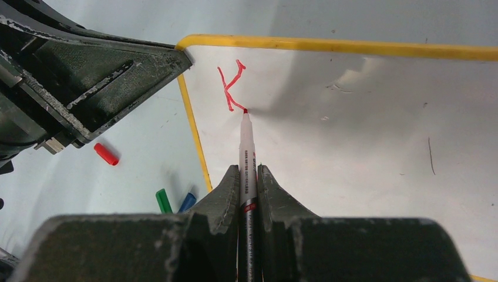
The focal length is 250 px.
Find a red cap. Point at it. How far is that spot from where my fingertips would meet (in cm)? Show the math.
Where the fingertips would meet: pixel (250, 171), depth ~ 14.9 cm
Red cap: pixel (106, 155), depth ~ 36.4 cm
Ahead = object depth - fingertip depth = 36.4 - 14.9 = 21.5 cm
Right of the fingertips ~ -20.9 cm
Down from the fingertips ~ 0.2 cm
Total distance = sqrt(ahead**2 + right**2 + down**2) = sqrt(21.5**2 + (-20.9)**2 + 0.2**2) = 30.0 cm
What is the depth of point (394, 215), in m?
0.21
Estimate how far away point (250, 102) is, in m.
0.18
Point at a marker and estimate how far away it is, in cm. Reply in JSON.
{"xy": [249, 264], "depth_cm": 8.7}
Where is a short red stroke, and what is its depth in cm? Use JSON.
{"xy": [241, 66], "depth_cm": 16.3}
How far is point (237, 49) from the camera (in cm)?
15.7
